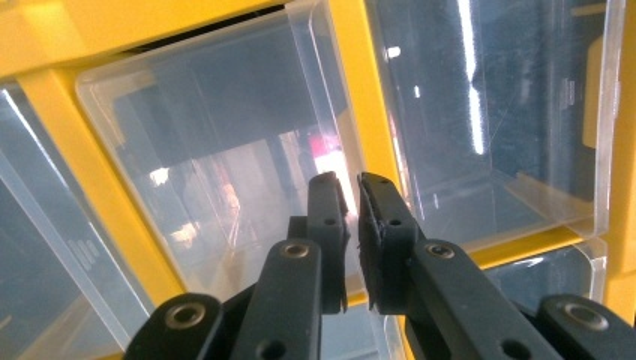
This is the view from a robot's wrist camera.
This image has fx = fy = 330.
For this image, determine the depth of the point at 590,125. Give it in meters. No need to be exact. 0.13 m
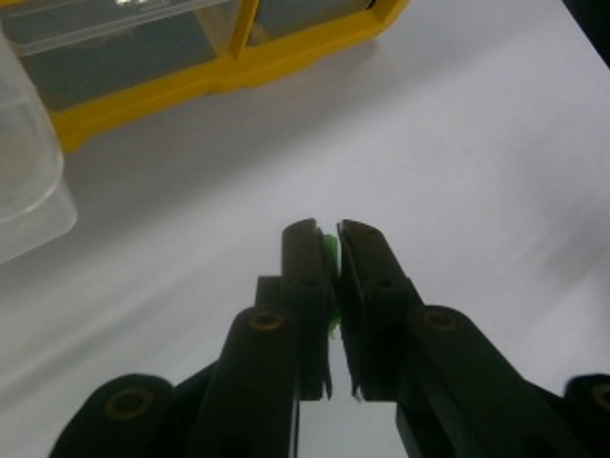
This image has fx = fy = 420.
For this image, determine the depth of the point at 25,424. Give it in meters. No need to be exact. 0.19 m
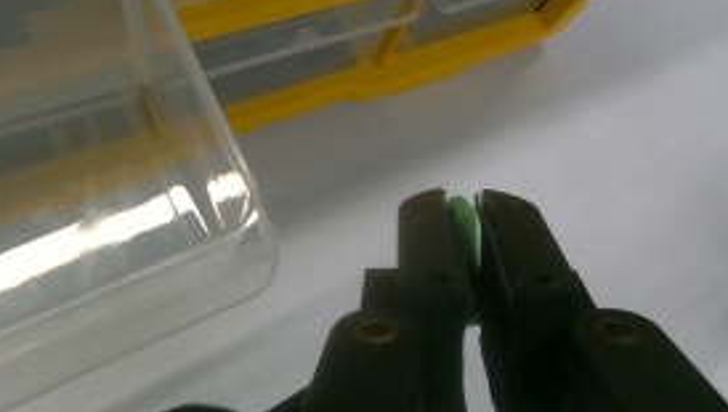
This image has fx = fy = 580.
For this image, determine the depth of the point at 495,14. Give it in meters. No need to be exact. 0.34 m
